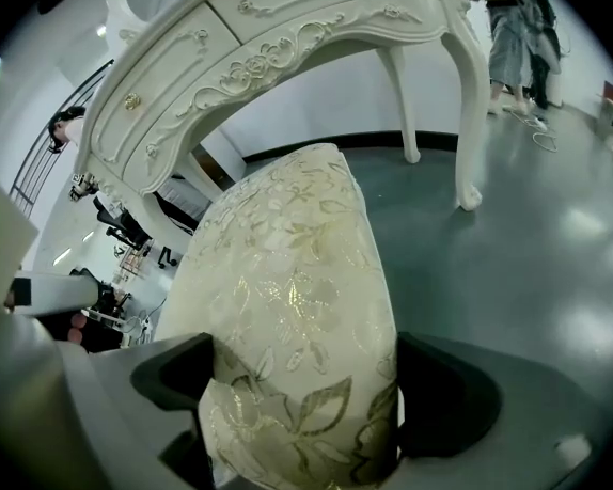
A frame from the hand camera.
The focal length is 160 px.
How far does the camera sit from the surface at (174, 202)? About 61.9 inches
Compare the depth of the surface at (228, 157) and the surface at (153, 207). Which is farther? The surface at (228, 157)
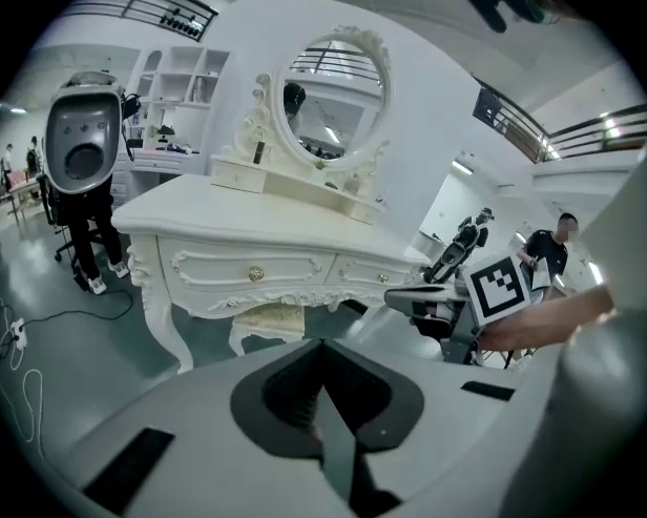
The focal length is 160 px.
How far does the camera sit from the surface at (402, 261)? About 19.5 inches
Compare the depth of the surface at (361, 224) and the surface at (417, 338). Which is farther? The surface at (417, 338)
